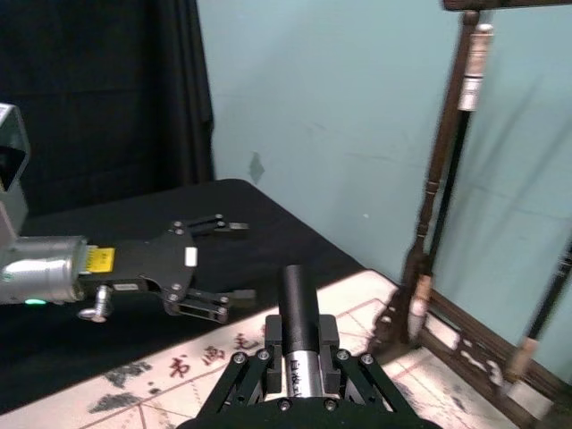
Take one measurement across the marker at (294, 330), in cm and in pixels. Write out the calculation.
Physical span ≈ 1.6 cm
Endpoints: (282, 331), (318, 330)
Span in the image = √((318 - 282)² + (331 - 330)²) = 36 px
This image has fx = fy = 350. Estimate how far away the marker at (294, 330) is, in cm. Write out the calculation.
Distance = focal length · physical span / span in the image = 350 · 1.6 / 36 = 15.6 cm
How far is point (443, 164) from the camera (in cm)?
27.5
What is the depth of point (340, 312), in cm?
44.3
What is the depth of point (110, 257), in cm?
30.6
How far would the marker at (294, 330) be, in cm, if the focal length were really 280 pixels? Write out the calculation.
Distance = focal length · physical span / span in the image = 280 · 1.6 / 36 = 12.4 cm
